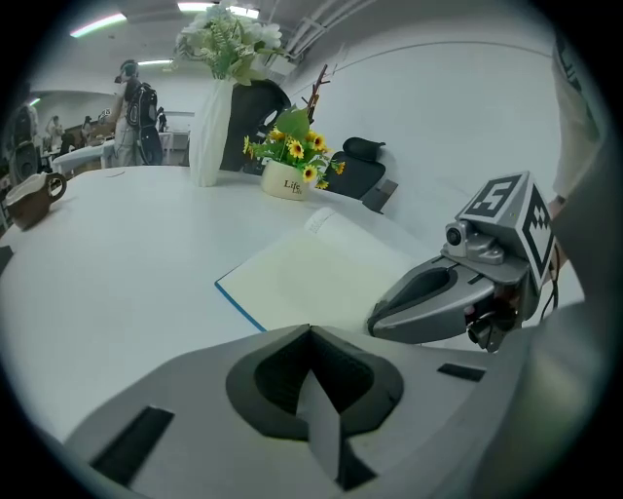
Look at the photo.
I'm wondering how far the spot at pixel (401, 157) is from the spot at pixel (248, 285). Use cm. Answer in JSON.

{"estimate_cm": 107.4}

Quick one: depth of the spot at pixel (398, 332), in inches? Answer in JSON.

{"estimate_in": 3.6}

